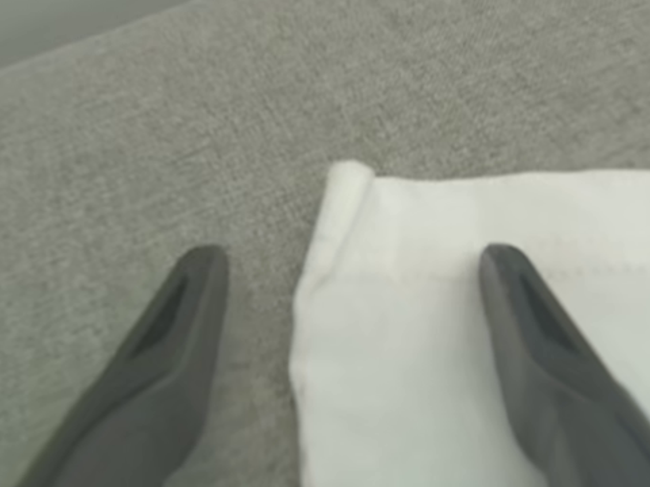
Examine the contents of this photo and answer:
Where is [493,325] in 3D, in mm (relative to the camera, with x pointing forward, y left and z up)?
(93, -24, -12)

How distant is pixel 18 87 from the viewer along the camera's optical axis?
0.132m

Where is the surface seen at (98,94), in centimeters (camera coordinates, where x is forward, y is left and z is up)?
(12.8, 4.3, 2.8)

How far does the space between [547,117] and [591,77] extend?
0.012 m

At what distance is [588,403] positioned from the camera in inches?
2.87

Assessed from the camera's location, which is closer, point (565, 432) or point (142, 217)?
point (565, 432)

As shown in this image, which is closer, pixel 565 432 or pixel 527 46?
pixel 565 432

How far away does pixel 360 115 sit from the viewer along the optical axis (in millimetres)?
117

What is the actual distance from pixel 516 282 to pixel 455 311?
0.038ft

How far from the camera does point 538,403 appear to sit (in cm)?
7.8

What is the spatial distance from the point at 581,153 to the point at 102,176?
0.268 ft

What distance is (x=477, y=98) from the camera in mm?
115

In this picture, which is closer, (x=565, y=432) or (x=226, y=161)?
(x=565, y=432)

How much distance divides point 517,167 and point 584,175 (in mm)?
11

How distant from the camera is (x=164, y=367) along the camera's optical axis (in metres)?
0.079

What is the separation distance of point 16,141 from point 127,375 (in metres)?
0.066

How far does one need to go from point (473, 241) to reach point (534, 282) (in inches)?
0.61

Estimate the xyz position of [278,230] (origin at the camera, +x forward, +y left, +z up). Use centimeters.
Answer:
(10.8, 0.7, 0.2)

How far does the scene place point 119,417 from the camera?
0.074 metres

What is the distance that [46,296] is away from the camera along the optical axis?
0.106m

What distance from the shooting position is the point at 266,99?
0.122 m
